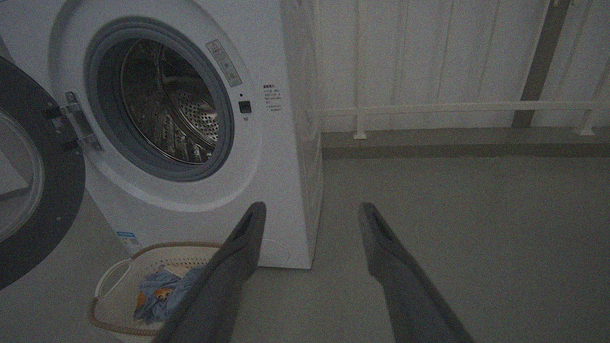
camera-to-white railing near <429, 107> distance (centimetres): 112.8
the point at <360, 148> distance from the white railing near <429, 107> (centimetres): 37.5
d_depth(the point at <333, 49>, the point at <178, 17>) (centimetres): 73.3
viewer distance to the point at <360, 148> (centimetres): 122.4
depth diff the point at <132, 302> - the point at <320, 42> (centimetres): -56.4
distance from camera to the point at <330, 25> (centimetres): 107.2
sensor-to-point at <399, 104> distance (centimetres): 117.8
